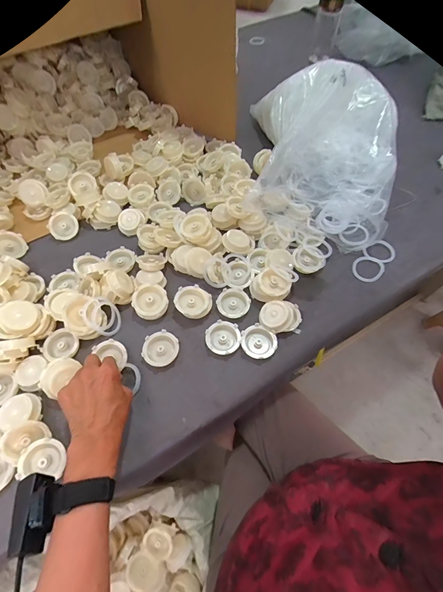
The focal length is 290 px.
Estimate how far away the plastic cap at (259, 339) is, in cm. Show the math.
Edge pixels: (240, 341), (277, 341)
Actual size ≈ 6.3 cm
Size in pixels = 277 - 240 = 37 px
Distance from the camera = focal length × actual size / size in pixels = 290 × 6.3 / 37 = 49.4 cm
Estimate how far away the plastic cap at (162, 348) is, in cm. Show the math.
Edge pixels: (162, 329), (161, 368)
Actual size ≈ 6.4 cm
Size in pixels = √((162 - 161)² + (368 - 329)²) = 39 px
Distance from the camera = focal length × actual size / size in pixels = 290 × 6.4 / 39 = 47.6 cm
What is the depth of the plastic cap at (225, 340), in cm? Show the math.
Edge pixels: (204, 338), (241, 338)
Actual size ≈ 6.2 cm
Size in pixels = 241 - 204 = 37 px
Distance from the camera = focal length × actual size / size in pixels = 290 × 6.2 / 37 = 48.6 cm
